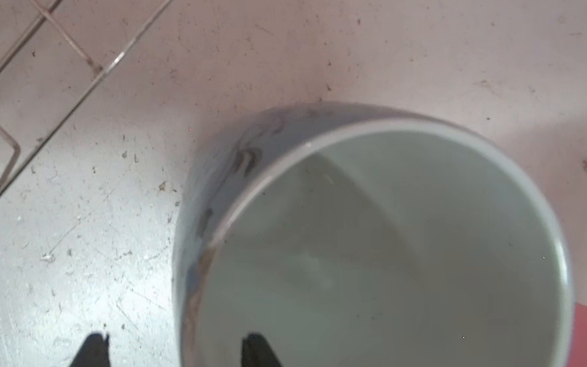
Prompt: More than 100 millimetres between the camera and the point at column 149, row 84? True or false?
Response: true

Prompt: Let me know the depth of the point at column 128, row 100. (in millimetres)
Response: ~169 millimetres

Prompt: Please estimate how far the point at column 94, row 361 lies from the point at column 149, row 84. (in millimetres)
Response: ~114 millimetres

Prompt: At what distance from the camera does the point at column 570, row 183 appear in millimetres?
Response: ~246 millimetres

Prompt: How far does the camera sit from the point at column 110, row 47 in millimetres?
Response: ~162 millimetres

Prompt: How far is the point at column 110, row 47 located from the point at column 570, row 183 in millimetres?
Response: ~216 millimetres

